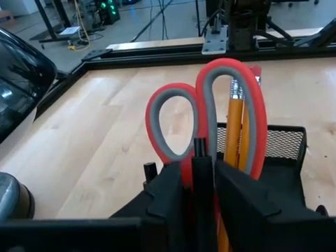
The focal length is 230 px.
Exercise: find the lateral displacement from the fingertips to the red-handled scissors at <211, 112>. In millimeters, please.

7 to the right

In this camera frame, is the red-handled scissors at <211, 112> above or below where the gripper is pointing, i.e. should it move up or down?

up

